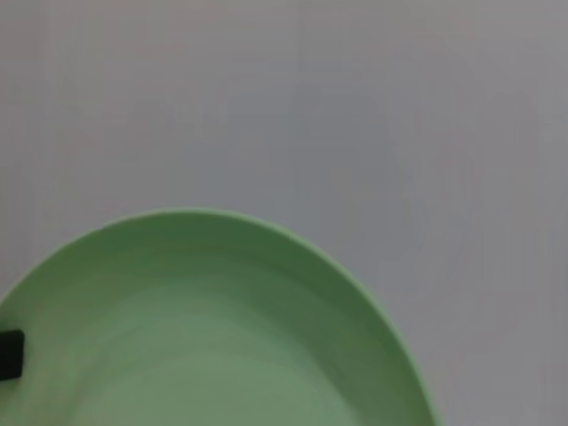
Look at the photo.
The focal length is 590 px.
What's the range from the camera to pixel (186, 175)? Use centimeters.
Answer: about 29 cm
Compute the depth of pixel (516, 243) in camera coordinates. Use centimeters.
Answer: about 27 cm
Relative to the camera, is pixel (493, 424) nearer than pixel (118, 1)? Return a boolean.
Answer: true
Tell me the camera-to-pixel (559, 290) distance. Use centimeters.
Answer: about 26 cm
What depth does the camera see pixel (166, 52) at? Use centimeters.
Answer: about 29 cm
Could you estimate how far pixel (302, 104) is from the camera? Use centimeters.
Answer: about 28 cm
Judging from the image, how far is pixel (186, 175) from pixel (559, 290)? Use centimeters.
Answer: about 18 cm
